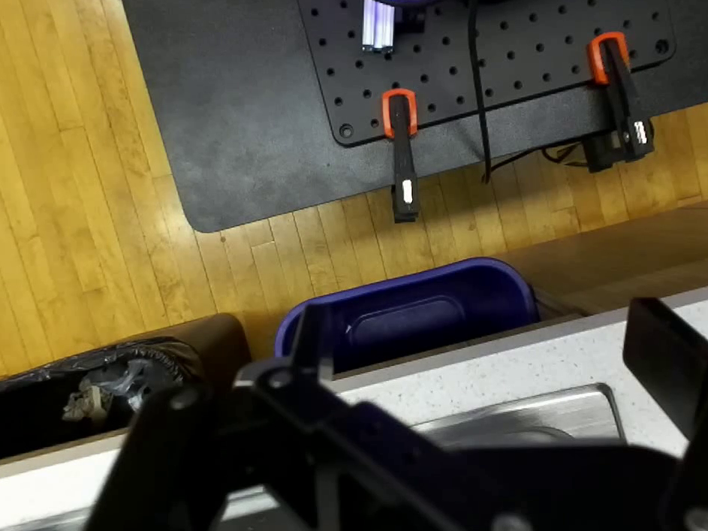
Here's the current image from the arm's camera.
Input: Give an estimate of the distance between the point at (649,42) and the point at (7,28).
A) 2.70 m
B) 1.37 m
C) 0.35 m
D) 0.70 m
Output: B
Input: Give an estimate of the distance between the point at (70,189) and the point at (300,98).
A) 1.05 m
B) 0.36 m
C) 0.62 m
Output: A
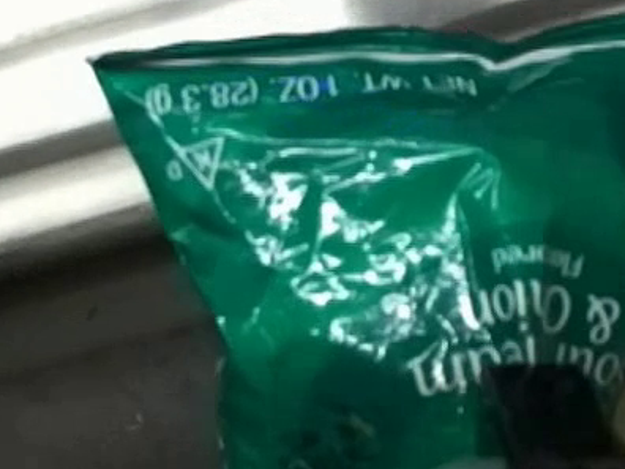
Input: Give an estimate of the distance between the point at (38,60) and the point at (57,405).
A) 0.26 m
B) 0.16 m
Output: B
Input: Give an estimate of the distance between the point at (106,307) and the point at (40,240).
A) 0.11 m
B) 0.16 m
Output: A
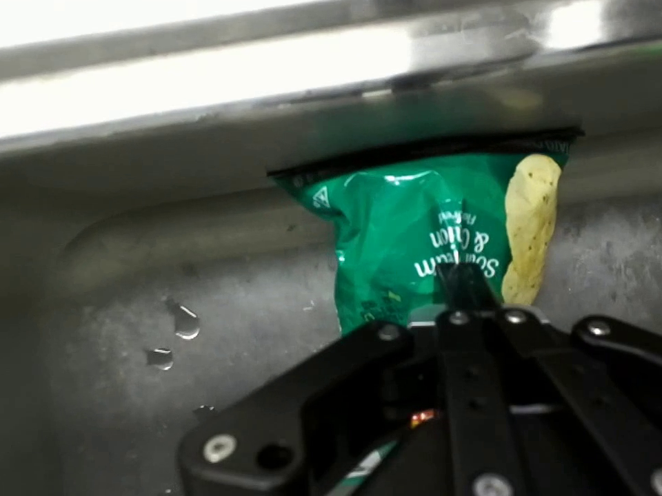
Input: Give an estimate of the distance between the point at (554,96) and the point at (616,302).
A) 0.14 m
B) 0.06 m
C) 0.09 m
D) 0.20 m
Output: A
Input: Give an estimate of the distance between the point at (393,370) and the point at (149,291).
A) 0.08 m
B) 0.18 m
C) 0.12 m
D) 0.05 m
Output: B
